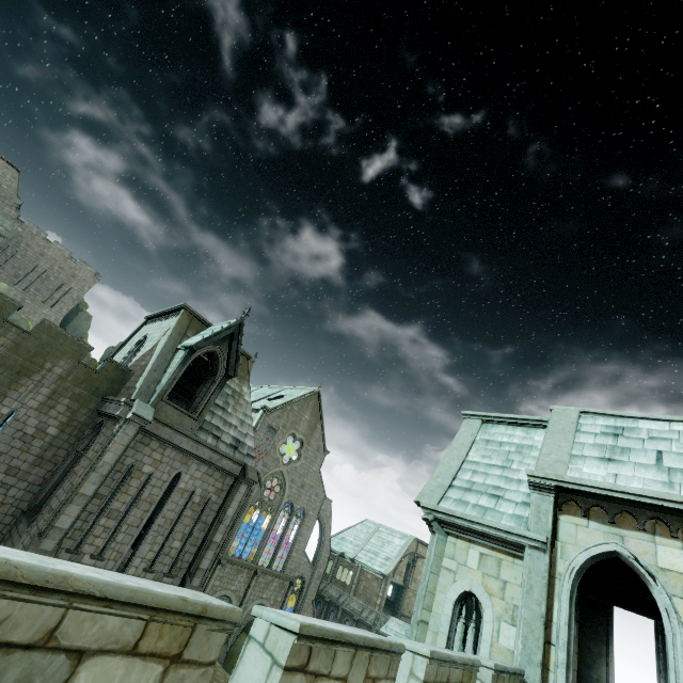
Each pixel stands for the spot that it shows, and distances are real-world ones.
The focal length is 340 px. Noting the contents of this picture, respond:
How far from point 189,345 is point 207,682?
15767 mm

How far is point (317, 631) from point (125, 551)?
617 inches

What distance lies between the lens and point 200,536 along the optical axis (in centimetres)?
1691

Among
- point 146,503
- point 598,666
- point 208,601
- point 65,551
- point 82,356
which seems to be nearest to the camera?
point 208,601

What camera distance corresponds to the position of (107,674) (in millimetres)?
2070

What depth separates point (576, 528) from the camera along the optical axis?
29.0 feet

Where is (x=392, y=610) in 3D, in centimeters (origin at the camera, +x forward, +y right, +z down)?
(4603, 683, 3632)

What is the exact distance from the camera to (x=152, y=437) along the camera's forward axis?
51.2ft

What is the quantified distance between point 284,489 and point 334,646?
3932 cm

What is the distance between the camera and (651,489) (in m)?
8.03

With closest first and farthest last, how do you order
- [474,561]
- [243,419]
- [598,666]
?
1. [474,561]
2. [598,666]
3. [243,419]

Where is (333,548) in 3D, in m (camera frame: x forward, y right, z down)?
(51.69, -1.21, 31.25)

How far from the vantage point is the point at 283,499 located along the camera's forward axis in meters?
39.2

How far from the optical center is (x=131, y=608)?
86.6 inches

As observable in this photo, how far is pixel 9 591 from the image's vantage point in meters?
1.80

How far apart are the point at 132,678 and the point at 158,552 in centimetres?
1701

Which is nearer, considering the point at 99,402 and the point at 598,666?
the point at 598,666

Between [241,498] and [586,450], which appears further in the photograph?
[241,498]

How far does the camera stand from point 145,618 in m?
2.24

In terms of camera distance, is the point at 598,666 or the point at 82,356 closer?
the point at 598,666

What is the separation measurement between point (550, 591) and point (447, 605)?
267cm

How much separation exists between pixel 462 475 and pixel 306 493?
34.2 metres

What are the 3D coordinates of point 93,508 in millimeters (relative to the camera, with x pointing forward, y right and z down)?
(13867, -10075, 6782)
